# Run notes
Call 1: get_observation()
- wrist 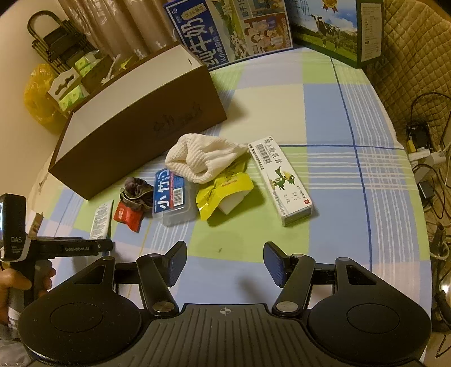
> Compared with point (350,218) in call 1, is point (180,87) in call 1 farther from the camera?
yes
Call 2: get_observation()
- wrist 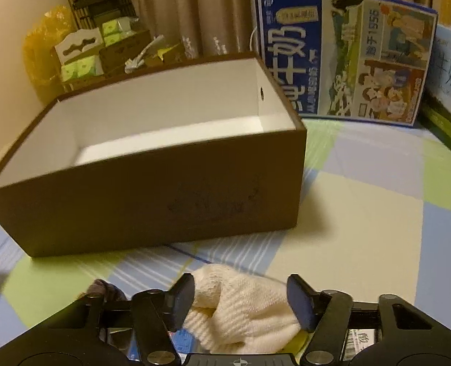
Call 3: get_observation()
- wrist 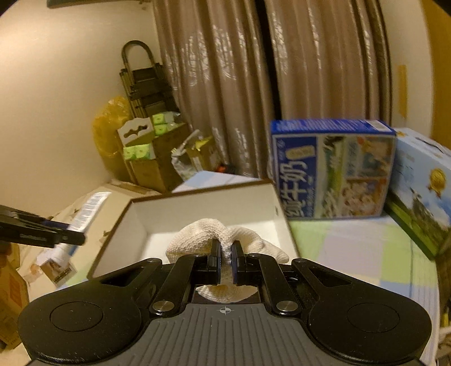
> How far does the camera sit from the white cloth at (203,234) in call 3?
Judging by eye, the white cloth at (203,234) in call 3 is 13.8 centimeters from the camera.
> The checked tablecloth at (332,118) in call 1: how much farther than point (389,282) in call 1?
The range offset of the checked tablecloth at (332,118) in call 1 beyond point (389,282) in call 1 is 13.6 centimeters.
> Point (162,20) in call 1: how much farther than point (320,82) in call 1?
The offset in depth of point (162,20) in call 1 relative to point (320,82) in call 1 is 78.1 centimeters.
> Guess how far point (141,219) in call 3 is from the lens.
Seen from the camera, point (141,219) in call 3 lies at a depth of 51.0 centimeters.
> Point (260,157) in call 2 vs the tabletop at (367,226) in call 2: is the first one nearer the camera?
yes
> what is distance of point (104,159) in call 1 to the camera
The picture puts point (104,159) in call 1 at a depth of 33.2 centimeters.
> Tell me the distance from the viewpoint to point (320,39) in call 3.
The range from the camera to point (320,39) in call 3 is 93.3 centimeters.
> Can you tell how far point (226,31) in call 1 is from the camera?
The depth of point (226,31) in call 1 is 39.9 centimeters.
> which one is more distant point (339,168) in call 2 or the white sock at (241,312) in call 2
Comparing the white sock at (241,312) in call 2 and point (339,168) in call 2, the more distant object is point (339,168) in call 2.
